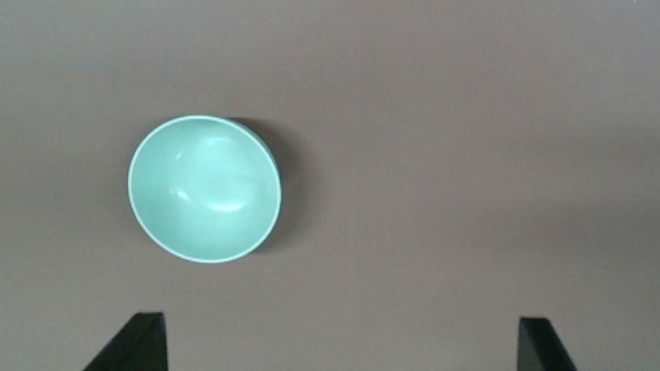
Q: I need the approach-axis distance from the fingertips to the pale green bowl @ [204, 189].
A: approximately 16.2 inches
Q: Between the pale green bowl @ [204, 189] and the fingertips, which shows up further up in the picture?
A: the pale green bowl @ [204, 189]
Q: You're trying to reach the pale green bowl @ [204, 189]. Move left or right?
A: left
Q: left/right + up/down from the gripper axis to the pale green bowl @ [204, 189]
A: left by 6.4 inches, down by 2.5 inches
